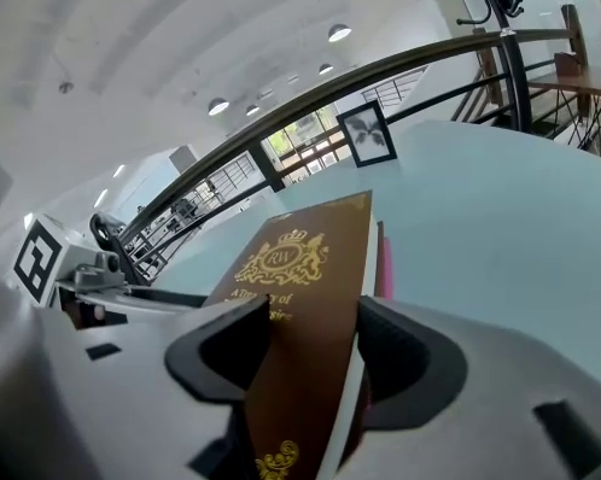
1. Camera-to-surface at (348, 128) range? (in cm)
39.4
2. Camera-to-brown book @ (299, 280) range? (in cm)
12.2
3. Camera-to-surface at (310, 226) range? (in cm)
14.4
